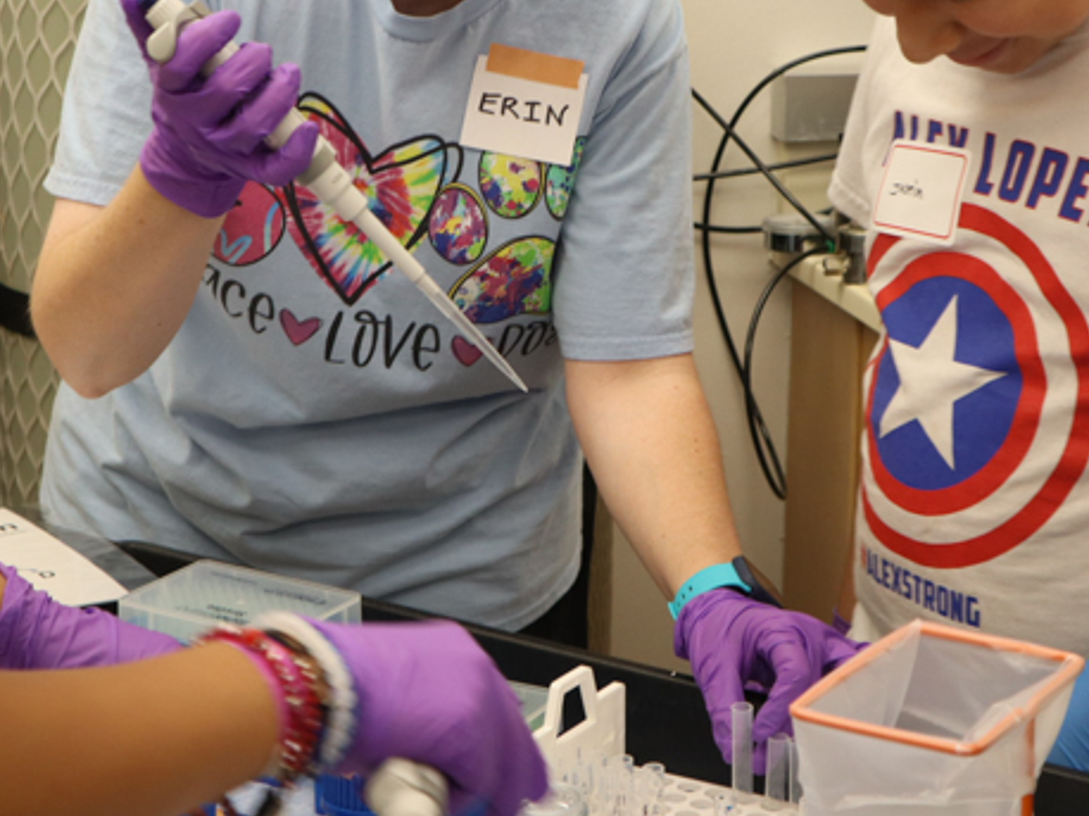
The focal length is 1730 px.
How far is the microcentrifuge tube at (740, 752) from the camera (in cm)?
104.7
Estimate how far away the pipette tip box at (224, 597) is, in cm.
124.3
